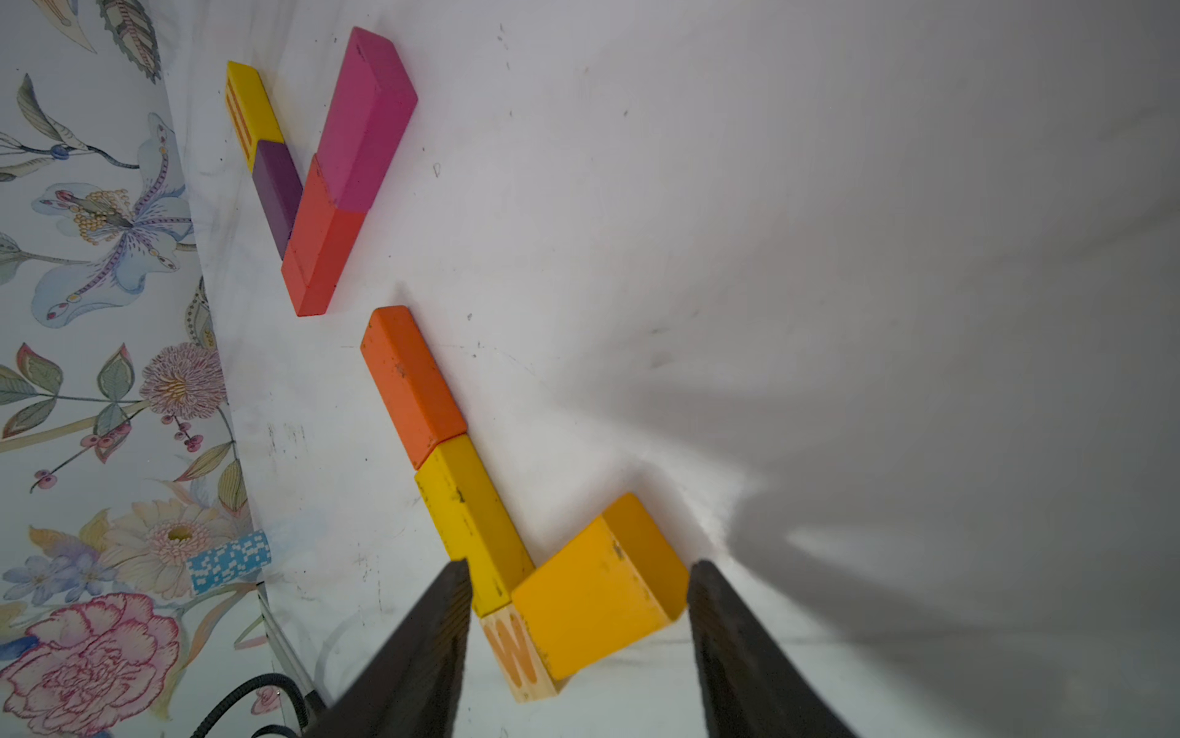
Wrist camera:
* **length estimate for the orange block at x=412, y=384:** 5.8 cm
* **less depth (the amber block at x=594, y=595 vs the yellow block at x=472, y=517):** The amber block
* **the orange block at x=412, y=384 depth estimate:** 16.1 cm
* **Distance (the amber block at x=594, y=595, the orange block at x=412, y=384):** 9.8 cm
